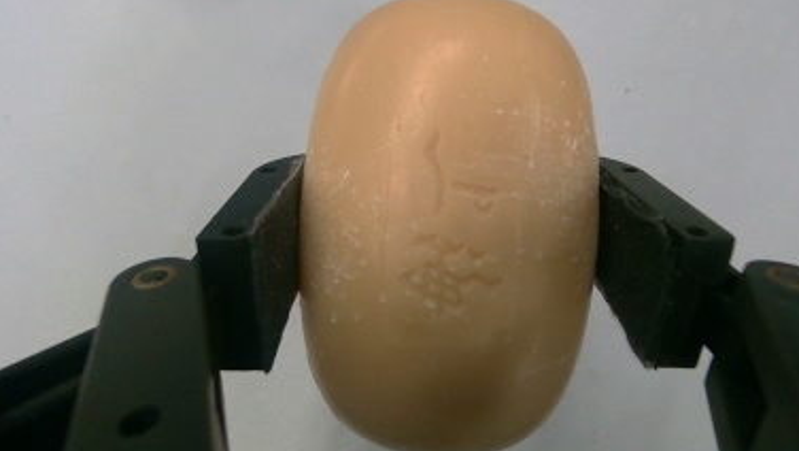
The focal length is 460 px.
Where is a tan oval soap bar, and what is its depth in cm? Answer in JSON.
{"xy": [449, 190], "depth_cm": 7.9}
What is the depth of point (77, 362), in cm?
6.8
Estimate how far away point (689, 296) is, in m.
0.074
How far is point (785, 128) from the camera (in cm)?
17.5
